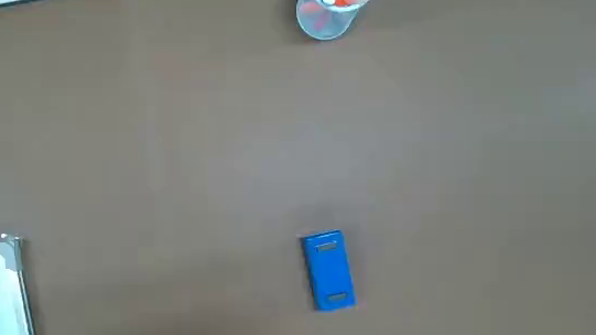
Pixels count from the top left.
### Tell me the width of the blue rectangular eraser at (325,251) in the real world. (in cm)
5.7 cm

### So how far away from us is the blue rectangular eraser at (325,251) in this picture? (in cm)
59.5 cm

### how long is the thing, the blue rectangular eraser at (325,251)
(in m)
0.108 m

